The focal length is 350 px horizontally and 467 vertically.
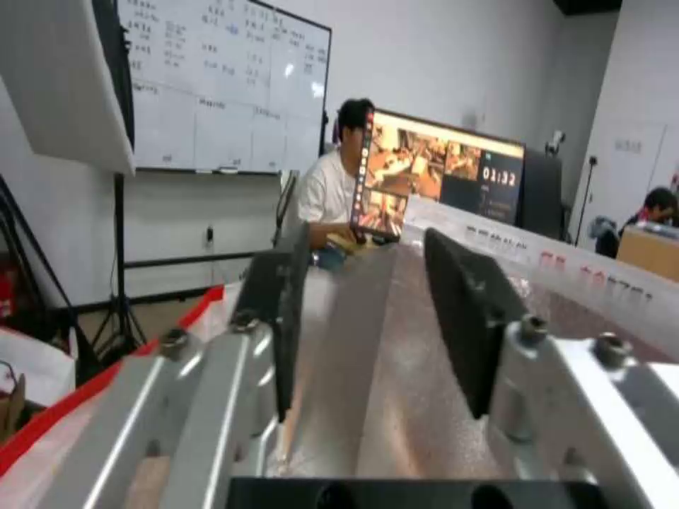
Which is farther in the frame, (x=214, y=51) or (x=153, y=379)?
(x=214, y=51)

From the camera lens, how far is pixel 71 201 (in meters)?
2.344

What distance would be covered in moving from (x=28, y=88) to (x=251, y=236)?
2.101 meters

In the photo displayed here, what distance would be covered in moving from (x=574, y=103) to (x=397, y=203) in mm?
5446

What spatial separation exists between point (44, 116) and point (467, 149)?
1.674 m

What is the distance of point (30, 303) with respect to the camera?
2.091m

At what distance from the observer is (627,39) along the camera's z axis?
4675 mm

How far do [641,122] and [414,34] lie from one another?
3319 millimetres

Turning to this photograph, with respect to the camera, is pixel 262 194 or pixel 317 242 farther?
pixel 262 194

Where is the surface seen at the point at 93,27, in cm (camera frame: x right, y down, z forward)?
(-79.6, -55.8, 111.6)

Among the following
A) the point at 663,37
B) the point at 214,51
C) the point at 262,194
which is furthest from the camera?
the point at 663,37

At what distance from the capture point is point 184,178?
9.235 feet

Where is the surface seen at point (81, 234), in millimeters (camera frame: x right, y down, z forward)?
(-1808, -111, 2422)

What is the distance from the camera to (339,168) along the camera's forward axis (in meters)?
2.162

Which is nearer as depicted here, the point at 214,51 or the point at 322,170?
the point at 322,170

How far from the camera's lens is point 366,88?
3582mm

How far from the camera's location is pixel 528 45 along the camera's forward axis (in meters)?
5.190

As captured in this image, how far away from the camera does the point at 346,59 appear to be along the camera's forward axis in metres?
3.405

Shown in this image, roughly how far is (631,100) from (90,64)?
6038 millimetres

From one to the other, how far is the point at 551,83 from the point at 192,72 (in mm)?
5672

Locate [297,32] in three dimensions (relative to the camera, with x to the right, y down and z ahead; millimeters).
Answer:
(-348, -1454, 2998)

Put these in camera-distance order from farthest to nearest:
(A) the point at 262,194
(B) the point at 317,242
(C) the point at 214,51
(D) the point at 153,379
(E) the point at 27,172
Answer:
(A) the point at 262,194, (C) the point at 214,51, (E) the point at 27,172, (B) the point at 317,242, (D) the point at 153,379

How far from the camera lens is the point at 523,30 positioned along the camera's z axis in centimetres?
503.5
